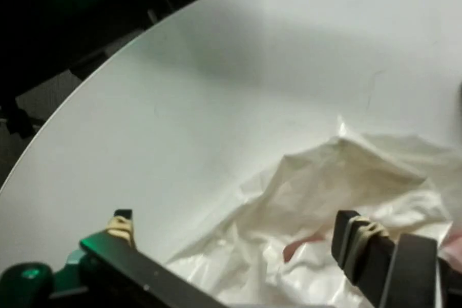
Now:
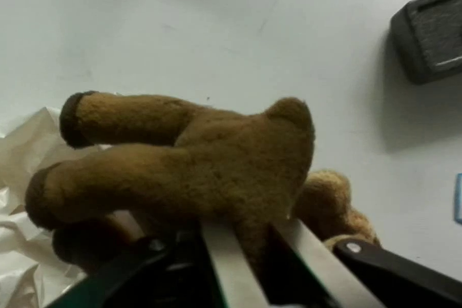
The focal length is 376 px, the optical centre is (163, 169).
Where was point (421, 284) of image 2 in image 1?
on the gripper
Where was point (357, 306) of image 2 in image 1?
on the gripper
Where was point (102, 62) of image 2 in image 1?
[247, 168]
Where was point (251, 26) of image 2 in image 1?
[362, 106]
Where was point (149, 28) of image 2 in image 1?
[278, 129]
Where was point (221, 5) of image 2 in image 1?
[333, 95]
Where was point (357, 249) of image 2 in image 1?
on the gripper
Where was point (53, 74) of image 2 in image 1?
[204, 190]
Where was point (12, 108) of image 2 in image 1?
[175, 230]
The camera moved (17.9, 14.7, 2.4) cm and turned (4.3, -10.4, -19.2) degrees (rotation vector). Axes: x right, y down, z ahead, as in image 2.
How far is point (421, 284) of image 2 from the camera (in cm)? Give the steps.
Same point in image 1: it moves with the camera, so can't triangulate
Depth by eye: about 10.3 cm
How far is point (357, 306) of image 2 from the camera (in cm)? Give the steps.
Same point in image 1: it moves with the camera, so can't triangulate
Depth by eye: about 8.5 cm
